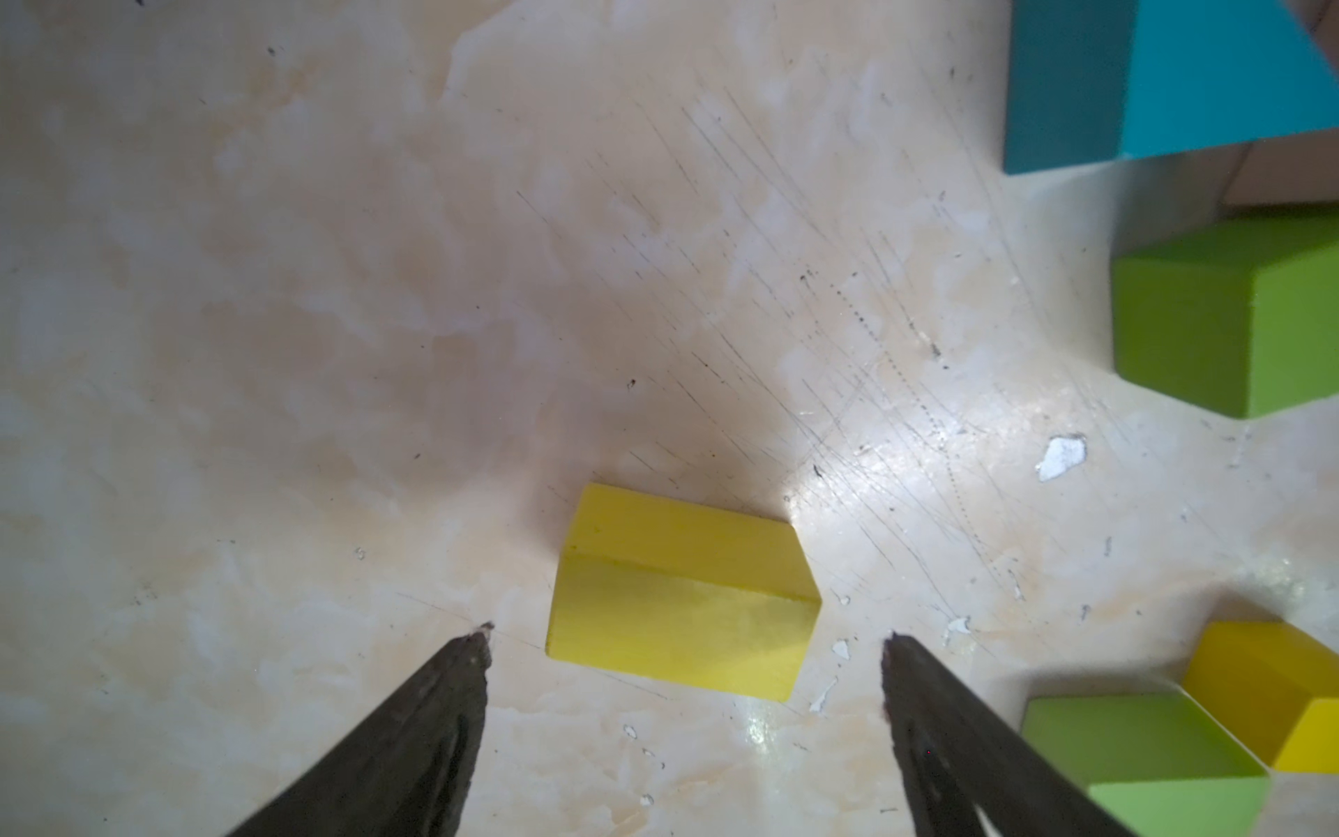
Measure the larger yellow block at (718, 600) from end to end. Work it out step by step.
Real size ≈ 5.8 cm
Edge pixels: (559, 567), (815, 621)
Apparent size = sqrt((815 - 559)^2 + (621 - 567)^2) = 262 px
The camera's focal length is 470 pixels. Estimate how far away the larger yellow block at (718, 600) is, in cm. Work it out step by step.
Distance = focal length * real size / apparent size = 470 * 5.8 / 262 = 10.4 cm
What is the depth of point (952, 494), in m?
0.127
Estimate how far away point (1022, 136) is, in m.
0.096
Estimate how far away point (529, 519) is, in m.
0.130
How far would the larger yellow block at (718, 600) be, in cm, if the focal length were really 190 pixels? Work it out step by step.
Distance = focal length * real size / apparent size = 190 * 5.8 / 262 = 4.2 cm
